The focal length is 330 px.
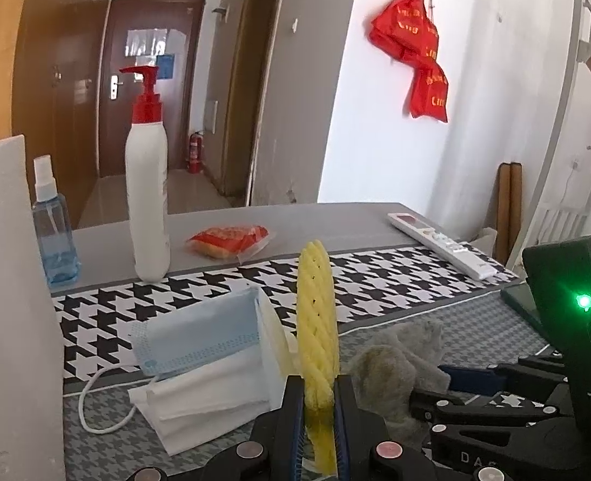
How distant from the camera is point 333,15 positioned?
122.3 centimetres

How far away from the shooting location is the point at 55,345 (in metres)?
0.18

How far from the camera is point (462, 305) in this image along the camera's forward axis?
32.7 centimetres

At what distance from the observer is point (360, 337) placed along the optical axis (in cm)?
26.0

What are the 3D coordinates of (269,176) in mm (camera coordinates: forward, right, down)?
(1914, -153, -373)

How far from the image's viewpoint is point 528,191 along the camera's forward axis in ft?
6.48

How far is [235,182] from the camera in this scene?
9.213ft

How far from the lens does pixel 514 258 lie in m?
1.22

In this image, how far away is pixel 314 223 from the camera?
1.557 feet

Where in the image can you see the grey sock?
[396,356]

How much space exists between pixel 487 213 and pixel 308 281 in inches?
91.94

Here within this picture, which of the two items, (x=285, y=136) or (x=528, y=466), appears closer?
(x=528, y=466)

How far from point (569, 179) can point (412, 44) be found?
1435 mm

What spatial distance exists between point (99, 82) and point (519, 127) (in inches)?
148.35

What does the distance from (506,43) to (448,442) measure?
2.22 meters

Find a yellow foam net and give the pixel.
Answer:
(316,334)

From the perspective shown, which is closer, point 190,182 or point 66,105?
point 66,105

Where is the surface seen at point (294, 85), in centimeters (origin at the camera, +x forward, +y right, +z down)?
(157.4, -1.7, -79.8)

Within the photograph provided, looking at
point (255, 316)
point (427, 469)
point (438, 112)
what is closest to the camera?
point (427, 469)
